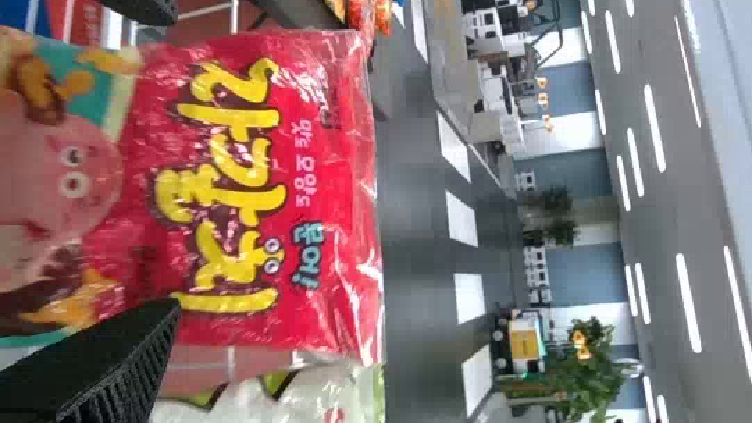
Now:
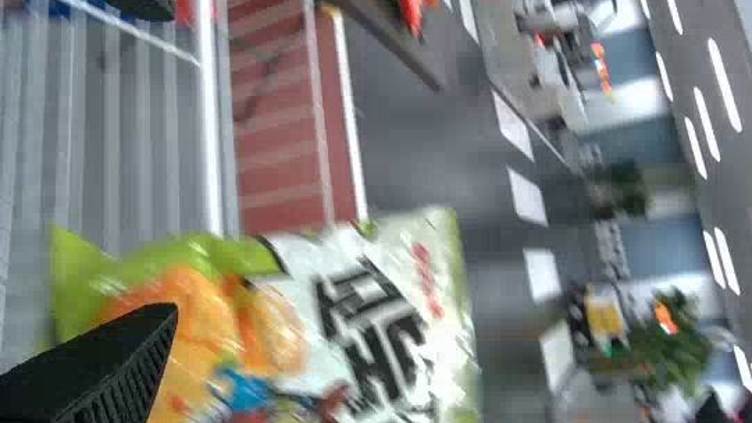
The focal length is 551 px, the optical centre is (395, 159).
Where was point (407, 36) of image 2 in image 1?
hidden
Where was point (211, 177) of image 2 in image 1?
hidden
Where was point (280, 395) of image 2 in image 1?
out of view
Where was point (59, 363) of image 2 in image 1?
on the gripper
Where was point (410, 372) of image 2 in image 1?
out of view
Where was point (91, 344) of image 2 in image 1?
on the gripper
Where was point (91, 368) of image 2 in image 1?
on the gripper
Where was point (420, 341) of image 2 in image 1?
out of view
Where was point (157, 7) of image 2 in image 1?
on the gripper
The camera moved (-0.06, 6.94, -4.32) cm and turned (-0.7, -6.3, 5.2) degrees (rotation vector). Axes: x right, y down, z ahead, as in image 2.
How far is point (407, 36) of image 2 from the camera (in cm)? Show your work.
Same point in image 1: hidden, so can't triangulate
Estimated depth ~ 143.9 cm
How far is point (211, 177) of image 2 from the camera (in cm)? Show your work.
Same point in image 1: hidden, so can't triangulate
Estimated depth ~ 40.1 cm
